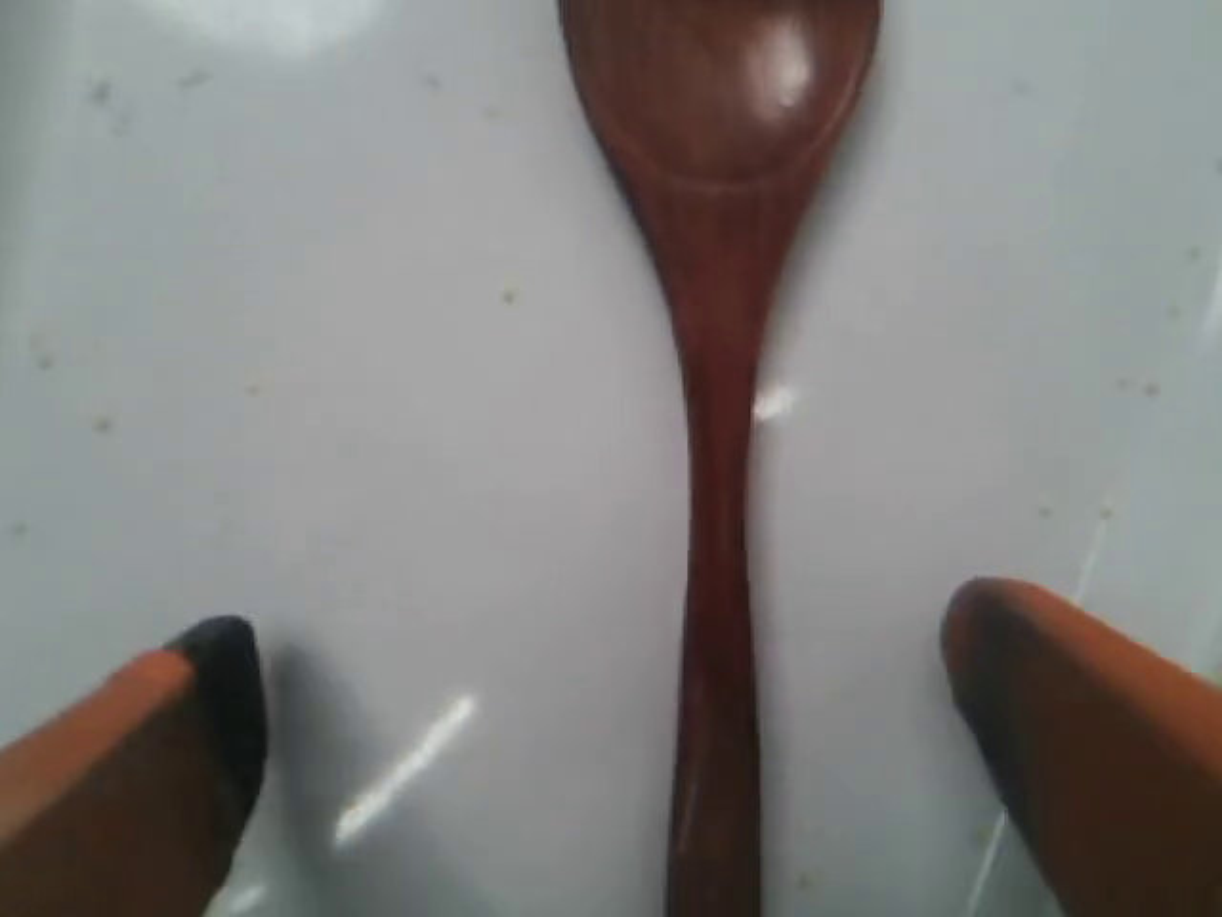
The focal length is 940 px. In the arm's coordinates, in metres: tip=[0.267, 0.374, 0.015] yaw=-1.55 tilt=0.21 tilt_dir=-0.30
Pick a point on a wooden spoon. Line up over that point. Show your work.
Wooden spoon: pixel (716, 476)
Spot straight below the gripper: (607, 625)
Gap right in the picture ≈ 0.013 m
Gap up in the picture ≈ 0.025 m
Picture right, in the arm's axes = (cos(yaw), sin(yaw)) = (cos(-1.55), sin(-1.55)) = (0.021, -1.000)
Picture up, in the arm's axes = (-sin(yaw), cos(yaw)) = (1.000, 0.021)
Move = gap right * picture right + gap up * picture up = 0.013 * (0.021, -1.000) + 0.025 * (1.000, 0.021) = (0.025, -0.012) m
Goal = tip + move = (0.267, 0.374) + (0.025, -0.012) = (0.292, 0.362) m
Length of the move = sqrt(0.025^2 + (-0.012)^2) = 0.028 m
Lined up already (within 0.02 m)? 0.028 >= 0.02, so no
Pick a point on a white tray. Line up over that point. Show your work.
White tray: pixel (344, 383)
Spot straight below the gripper: (607, 625)
Gap right in the picture ≈ -0.038 m
Gap up in the picture ≈ 0.035 m
Picture right, in the arm's axes = (cos(yaw), sin(yaw)) = (cos(-1.55), sin(-1.55)) = (0.021, -1.000)
Picture up, in the arm's axes = (-sin(yaw), cos(yaw)) = (1.000, 0.021)
Move = gap right * picture right + gap up * picture up = -0.038 * (0.021, -1.000) + 0.035 * (1.000, 0.021) = (0.034, 0.039) m
Goal = tip + move = (0.267, 0.374) + (0.034, 0.039) = (0.301, 0.413) m
Length of the move = sqrt(0.034^2 + 0.039^2) = 0.052 m
Lined up already (within 0.02 m)? 0.052 >= 0.02, so no
